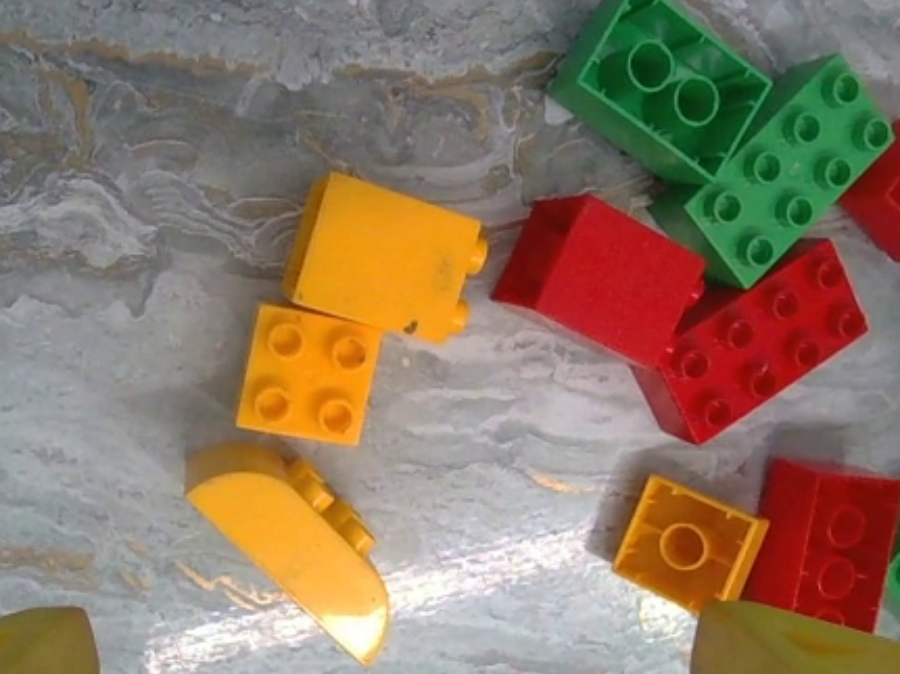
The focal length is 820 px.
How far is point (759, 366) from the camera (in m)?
0.229
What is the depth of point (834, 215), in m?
0.254
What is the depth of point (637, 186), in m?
0.238
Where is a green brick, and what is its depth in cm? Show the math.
Pixel: (650, 80)
Edge pixels: (584, 28), (738, 142)
Size in pixels = sqrt((738 - 584)^2 + (142 - 28)^2) = 192 px
True size: about 5.1 cm
Depth = focal length * true size / size in pixels = 820 * 5.1 / 192 = 21.8 cm
